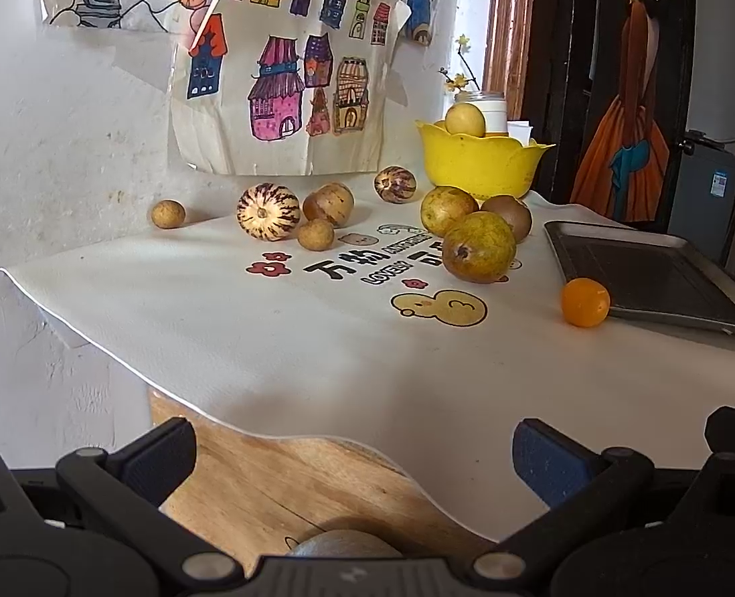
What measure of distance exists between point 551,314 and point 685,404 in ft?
0.407

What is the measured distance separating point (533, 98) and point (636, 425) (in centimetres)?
79.0

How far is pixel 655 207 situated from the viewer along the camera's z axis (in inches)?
55.20

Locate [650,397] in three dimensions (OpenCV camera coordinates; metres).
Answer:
(0.157, 0.054, 0.239)

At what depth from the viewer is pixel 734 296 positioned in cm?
38.9

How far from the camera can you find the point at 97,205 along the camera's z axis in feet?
1.148

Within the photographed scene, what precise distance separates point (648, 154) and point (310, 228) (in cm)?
128.1

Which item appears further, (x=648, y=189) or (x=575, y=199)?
(x=648, y=189)

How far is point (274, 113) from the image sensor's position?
19.12 inches

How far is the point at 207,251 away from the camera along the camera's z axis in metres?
0.373

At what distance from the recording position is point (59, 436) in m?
0.354

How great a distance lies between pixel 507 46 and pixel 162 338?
76.7cm

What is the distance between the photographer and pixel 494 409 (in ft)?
0.716

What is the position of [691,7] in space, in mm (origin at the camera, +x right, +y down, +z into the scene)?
(1103, -982, 1194)

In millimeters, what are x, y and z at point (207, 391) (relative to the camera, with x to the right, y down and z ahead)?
(-69, 40, 205)

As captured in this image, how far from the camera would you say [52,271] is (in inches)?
11.51

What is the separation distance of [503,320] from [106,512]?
0.931 ft

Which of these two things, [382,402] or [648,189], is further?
[648,189]

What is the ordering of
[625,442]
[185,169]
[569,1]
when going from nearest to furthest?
[625,442], [185,169], [569,1]

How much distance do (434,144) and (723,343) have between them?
0.491 m

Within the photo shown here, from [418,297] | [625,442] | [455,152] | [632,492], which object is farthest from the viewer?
[455,152]

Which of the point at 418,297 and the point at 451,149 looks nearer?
the point at 418,297

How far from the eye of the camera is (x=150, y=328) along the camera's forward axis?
0.814 feet
